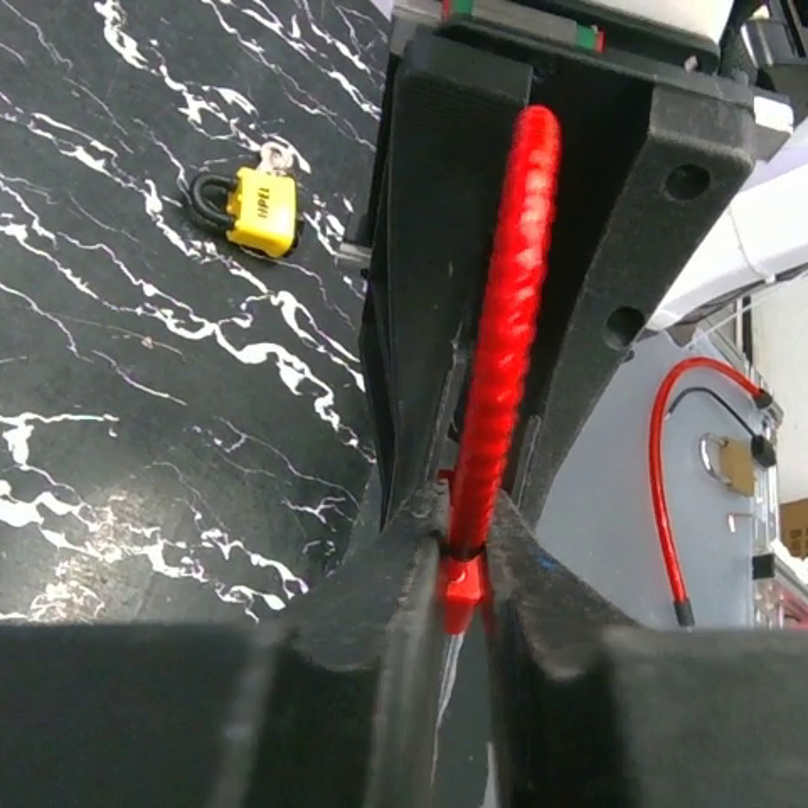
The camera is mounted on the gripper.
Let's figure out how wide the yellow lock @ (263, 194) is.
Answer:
roughly 4.2 centimeters
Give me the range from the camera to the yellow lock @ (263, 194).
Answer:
Estimated at 45.3 centimeters.
